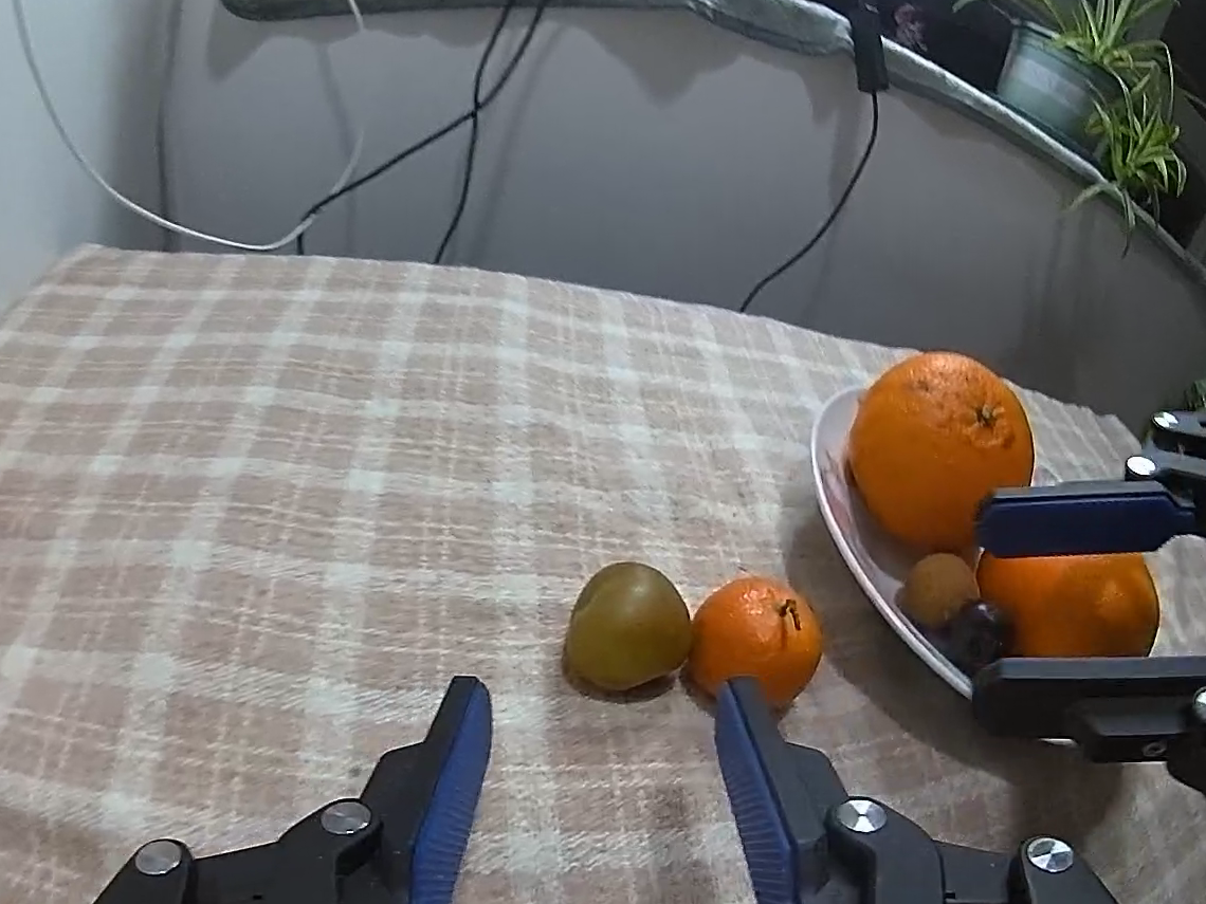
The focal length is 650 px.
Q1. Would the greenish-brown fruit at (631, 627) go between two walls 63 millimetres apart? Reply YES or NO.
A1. YES

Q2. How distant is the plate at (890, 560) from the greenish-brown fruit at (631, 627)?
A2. 125 millimetres

